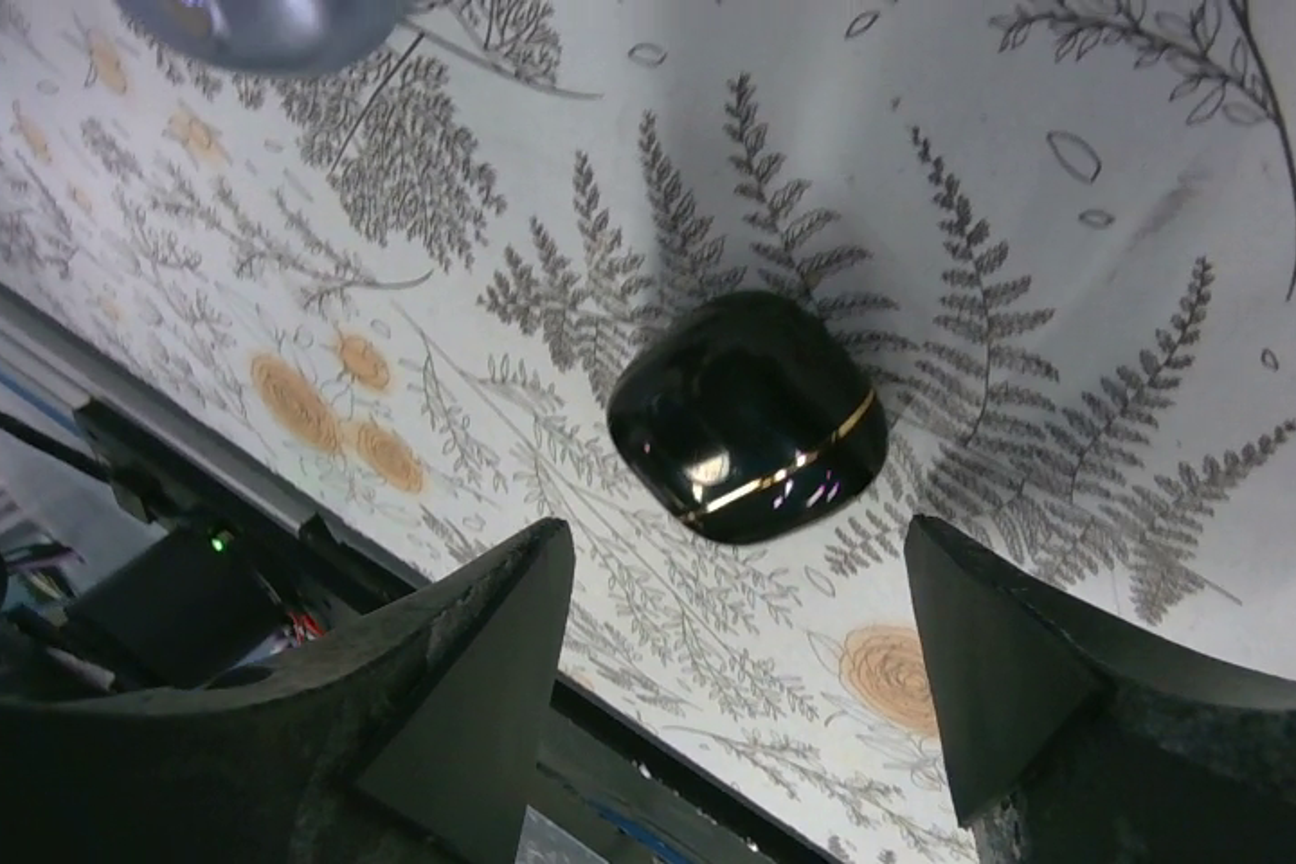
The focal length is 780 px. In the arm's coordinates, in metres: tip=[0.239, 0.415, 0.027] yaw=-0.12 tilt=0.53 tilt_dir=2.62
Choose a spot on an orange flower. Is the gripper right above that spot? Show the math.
Orange flower: pixel (288, 395)
Spot straight below the gripper: (739, 536)
Offset right in the picture: about -0.182 m
Offset up in the picture: about -0.039 m (measured in the arm's xy plane; from this camera angle, the point appears above the landing spot)
Picture right, in the arm's axes = (cos(yaw), sin(yaw)) = (cos(-0.12), sin(-0.12)) = (0.993, -0.120)
Picture up, in the arm's axes = (-sin(yaw), cos(yaw)) = (0.120, 0.993)
Move = offset right * picture right + offset up * picture up = -0.182 * (0.993, -0.120) + (-0.039) * (0.120, 0.993) = (-0.185, -0.017) m
Target = tip + move = (0.239, 0.415) + (-0.185, -0.017) = (0.054, 0.398) m
Length of the move = sqrt((-0.185)^2 + (-0.017)^2) = 0.186 m
Lined up (within 0.02 m)? 0.186 >= 0.02, so no
